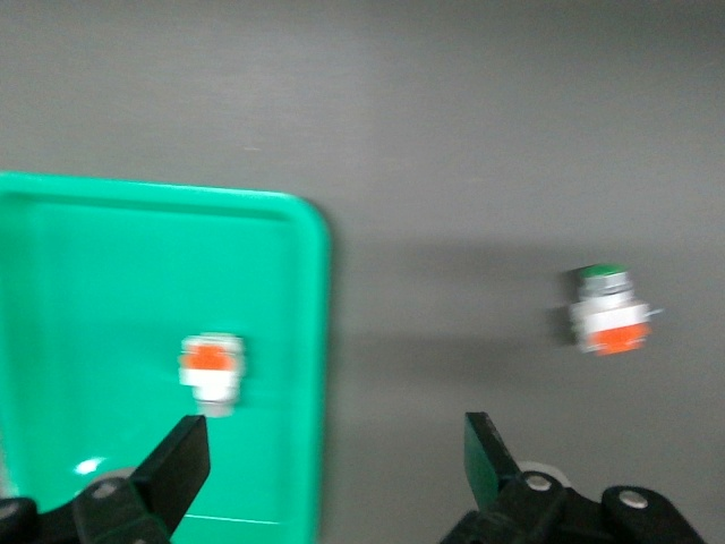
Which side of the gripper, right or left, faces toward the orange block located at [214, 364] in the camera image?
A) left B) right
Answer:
A) left
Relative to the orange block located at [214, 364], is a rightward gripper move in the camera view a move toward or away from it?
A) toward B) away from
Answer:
B) away from
